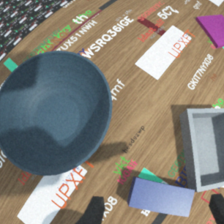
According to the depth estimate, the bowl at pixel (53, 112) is 24.9 cm from the camera.
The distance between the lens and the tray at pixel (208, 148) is 23.4 cm.
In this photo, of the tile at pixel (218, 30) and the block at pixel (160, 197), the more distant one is the tile.
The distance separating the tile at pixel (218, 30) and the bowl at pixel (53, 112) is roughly 34.5 cm.
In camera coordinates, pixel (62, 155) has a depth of 21.9 cm.
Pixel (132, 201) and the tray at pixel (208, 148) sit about 13.7 cm from each other.
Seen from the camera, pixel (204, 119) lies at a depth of 24.7 cm.
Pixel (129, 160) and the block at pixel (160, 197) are 6.5 cm apart.
